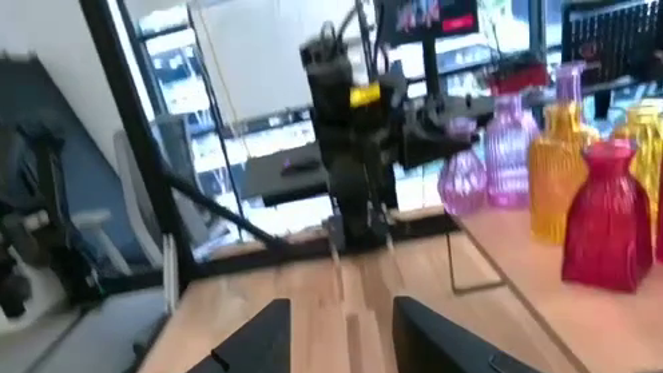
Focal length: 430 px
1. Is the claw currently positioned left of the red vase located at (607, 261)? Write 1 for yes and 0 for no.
1
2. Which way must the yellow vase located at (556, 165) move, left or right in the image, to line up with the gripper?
left
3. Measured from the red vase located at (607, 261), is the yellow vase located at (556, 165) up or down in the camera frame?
up
